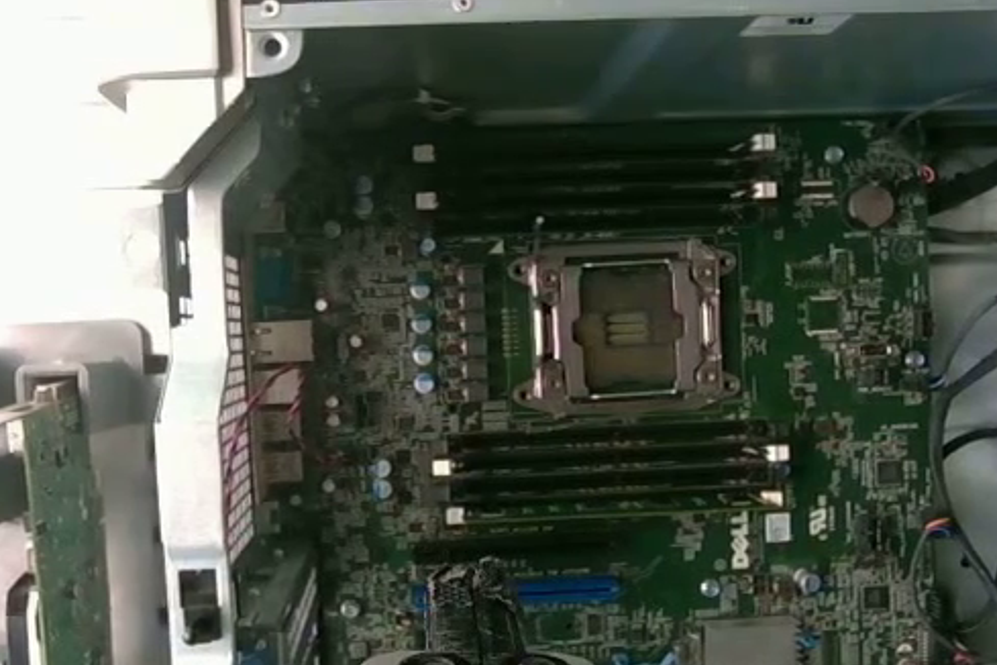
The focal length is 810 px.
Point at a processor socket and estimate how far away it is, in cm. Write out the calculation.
Location: (624, 313)
Opposite edges: (534, 332), (719, 323)
Size in pixels = √((719 - 534)² + (332 - 323)²) = 185 px
Real size ≈ 8.3 cm
Depth = focal length × real size / size in pixels = 810 × 8.3 / 185 = 36.3 cm
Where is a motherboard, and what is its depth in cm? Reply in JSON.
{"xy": [610, 364], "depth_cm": 35.8}
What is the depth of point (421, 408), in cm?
35.9
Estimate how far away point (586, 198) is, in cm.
35.6
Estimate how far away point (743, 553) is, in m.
0.367
